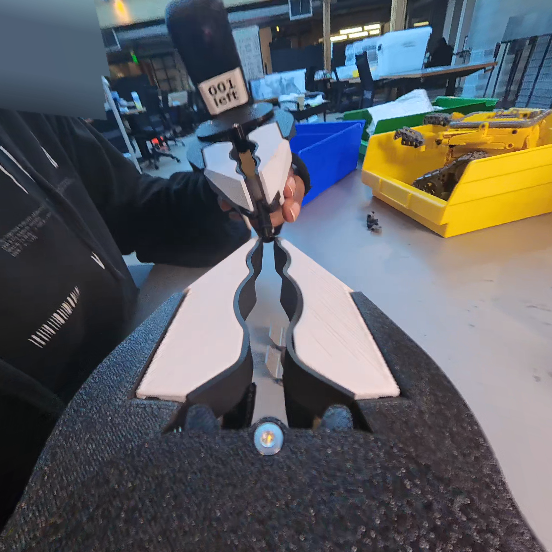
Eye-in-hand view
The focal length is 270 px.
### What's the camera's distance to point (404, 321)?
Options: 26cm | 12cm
26cm

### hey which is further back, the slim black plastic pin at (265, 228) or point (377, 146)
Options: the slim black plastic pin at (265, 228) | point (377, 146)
point (377, 146)

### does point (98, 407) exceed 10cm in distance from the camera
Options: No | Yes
No

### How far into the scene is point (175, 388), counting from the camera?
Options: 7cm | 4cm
7cm

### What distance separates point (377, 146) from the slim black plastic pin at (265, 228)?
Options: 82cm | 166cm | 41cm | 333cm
41cm

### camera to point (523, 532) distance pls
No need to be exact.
5cm

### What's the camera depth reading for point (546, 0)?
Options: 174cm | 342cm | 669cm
342cm

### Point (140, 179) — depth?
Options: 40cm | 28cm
40cm

